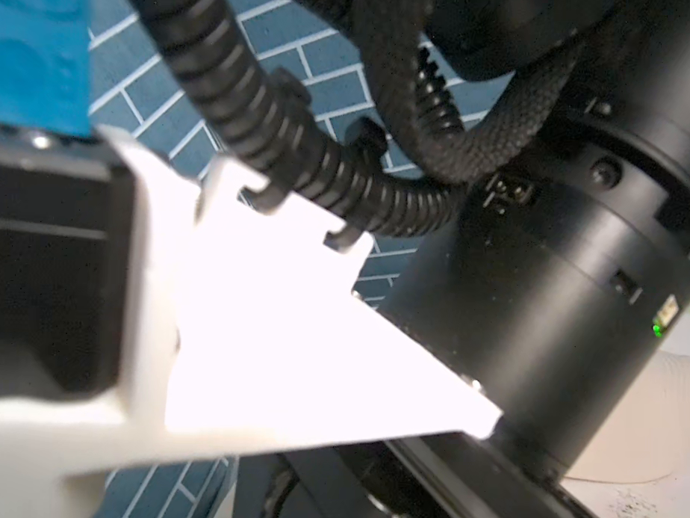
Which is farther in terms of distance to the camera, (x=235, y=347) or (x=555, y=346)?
(x=555, y=346)

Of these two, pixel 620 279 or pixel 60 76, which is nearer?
pixel 60 76

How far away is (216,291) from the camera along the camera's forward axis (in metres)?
0.072

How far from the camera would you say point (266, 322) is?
0.074m

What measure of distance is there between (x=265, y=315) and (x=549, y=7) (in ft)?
0.217

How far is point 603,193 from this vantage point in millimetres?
97

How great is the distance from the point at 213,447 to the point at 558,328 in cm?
6.7

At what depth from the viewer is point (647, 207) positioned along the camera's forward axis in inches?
3.80

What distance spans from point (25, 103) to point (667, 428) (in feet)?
1.754

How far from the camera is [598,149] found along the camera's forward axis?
10.0 cm

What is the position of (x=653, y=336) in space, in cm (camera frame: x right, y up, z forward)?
(6.5, -1.6, 10.1)

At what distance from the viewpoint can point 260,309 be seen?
75 millimetres

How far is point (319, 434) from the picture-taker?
0.070 metres

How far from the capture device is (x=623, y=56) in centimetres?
10.2

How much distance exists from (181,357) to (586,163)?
83 millimetres

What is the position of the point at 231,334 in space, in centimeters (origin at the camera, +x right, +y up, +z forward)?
(-1.5, -1.0, 6.9)

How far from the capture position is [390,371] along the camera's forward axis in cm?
7.7

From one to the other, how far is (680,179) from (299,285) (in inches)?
2.95

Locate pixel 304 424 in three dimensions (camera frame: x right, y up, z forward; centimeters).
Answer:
(-0.6, -2.2, 6.7)

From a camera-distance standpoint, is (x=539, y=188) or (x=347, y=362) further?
(x=539, y=188)
